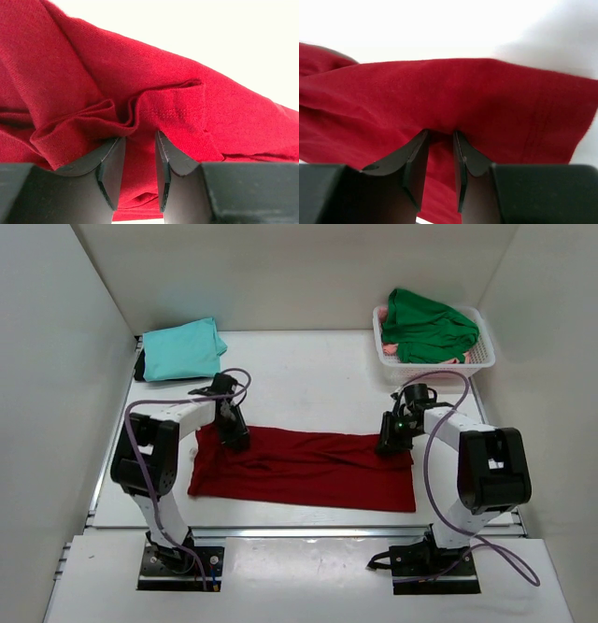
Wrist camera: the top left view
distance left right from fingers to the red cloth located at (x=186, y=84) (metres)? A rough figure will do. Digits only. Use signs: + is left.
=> -0.04
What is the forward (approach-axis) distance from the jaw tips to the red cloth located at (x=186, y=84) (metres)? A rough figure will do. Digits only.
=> 0.02
